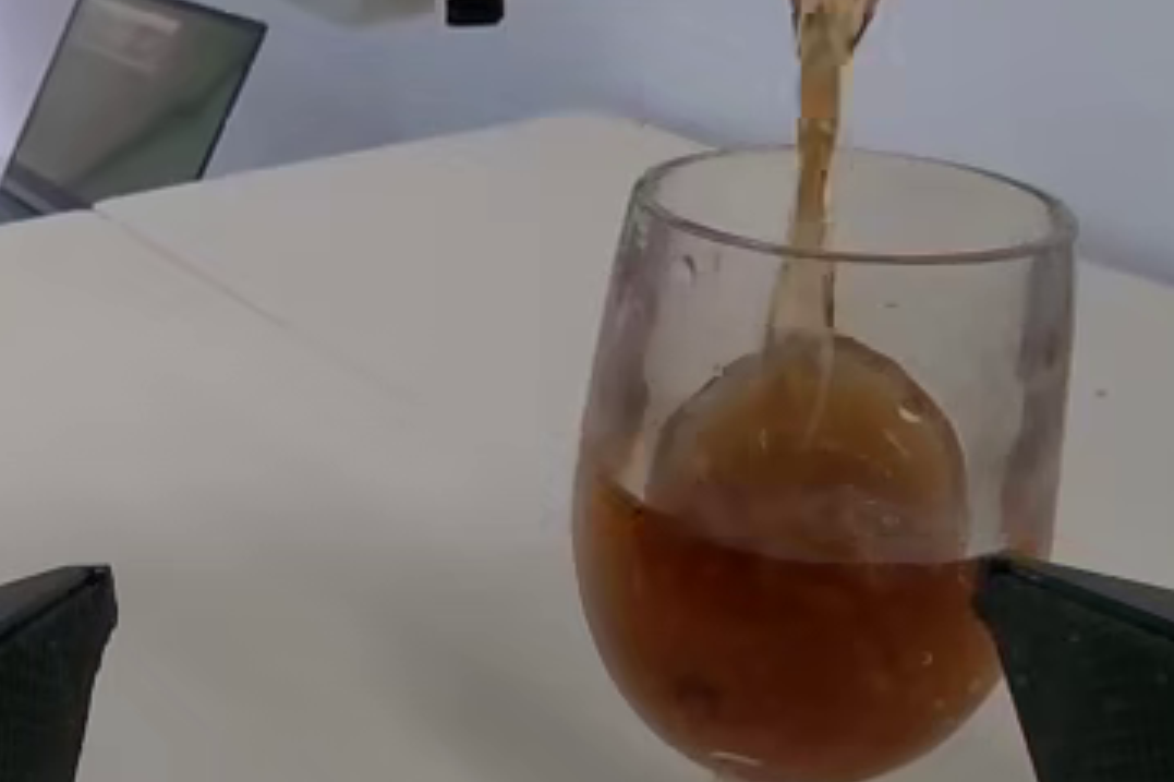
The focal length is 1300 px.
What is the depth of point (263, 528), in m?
0.430
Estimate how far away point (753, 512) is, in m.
0.173
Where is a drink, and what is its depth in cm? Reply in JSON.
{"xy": [779, 600], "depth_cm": 17.4}
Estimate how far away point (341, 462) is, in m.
0.470
